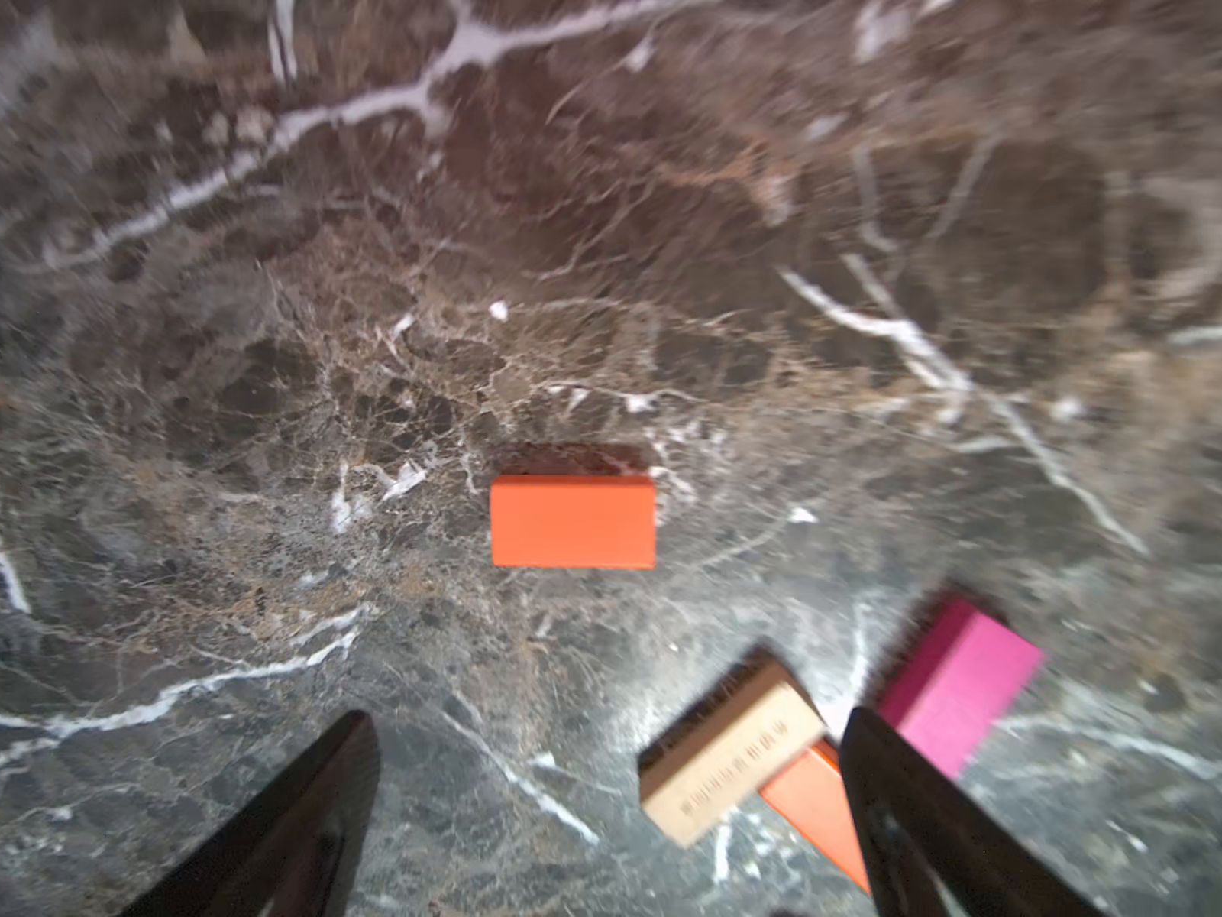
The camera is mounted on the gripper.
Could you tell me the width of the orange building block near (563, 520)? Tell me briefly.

I'd say 3.1 centimetres.

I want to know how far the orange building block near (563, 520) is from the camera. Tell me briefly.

It's roughly 18.6 centimetres from the lens.

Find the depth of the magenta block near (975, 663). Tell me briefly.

Somewhere near 18.7 centimetres.

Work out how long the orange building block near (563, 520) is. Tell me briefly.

I'd say 5.9 centimetres.

